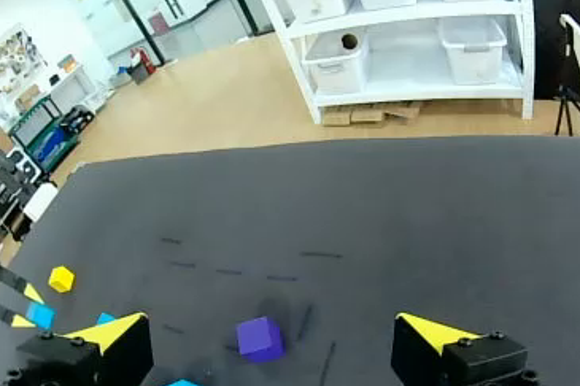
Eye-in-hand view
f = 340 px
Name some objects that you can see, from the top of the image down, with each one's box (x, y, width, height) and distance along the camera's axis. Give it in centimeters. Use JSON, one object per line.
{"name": "white plastic bin", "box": [440, 17, 67, 67], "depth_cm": 116.9}
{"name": "white plastic bin", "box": [302, 30, 68, 65], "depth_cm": 152.5}
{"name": "yellow block", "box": [49, 265, 26, 27], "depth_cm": 45.2}
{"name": "purple cube", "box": [237, 316, 47, 46], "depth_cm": 26.5}

